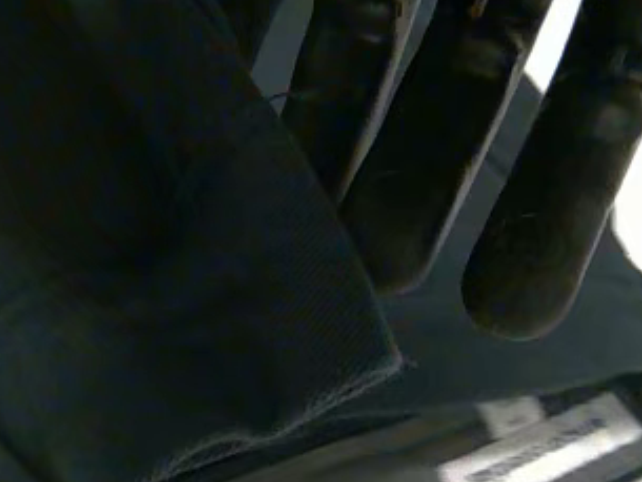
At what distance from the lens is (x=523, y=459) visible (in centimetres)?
25.1

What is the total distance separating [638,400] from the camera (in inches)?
11.23

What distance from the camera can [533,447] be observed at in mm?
255

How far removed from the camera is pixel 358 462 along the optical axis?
9.00 inches

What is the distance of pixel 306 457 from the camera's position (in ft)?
0.731
